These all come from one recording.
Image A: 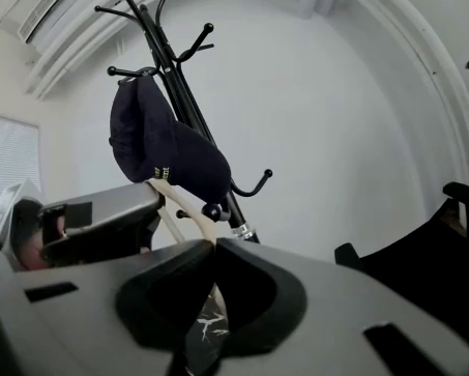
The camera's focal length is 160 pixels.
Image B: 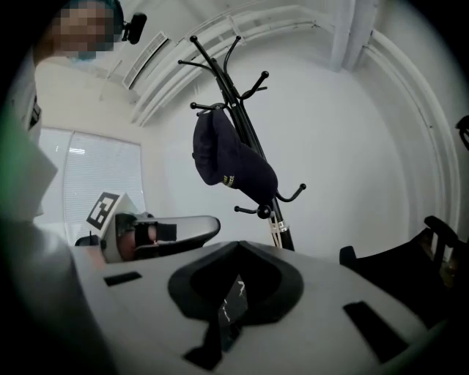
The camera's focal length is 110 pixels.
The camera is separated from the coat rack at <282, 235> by 252 millimeters.
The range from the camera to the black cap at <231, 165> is 211 millimeters.
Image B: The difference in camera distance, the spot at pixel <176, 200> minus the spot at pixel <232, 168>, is 1134 millimeters.
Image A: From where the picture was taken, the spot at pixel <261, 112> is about 859 millimeters away.
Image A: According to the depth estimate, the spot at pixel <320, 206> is 882 millimeters from the camera.
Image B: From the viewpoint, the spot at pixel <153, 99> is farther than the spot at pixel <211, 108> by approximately 866 millimeters.
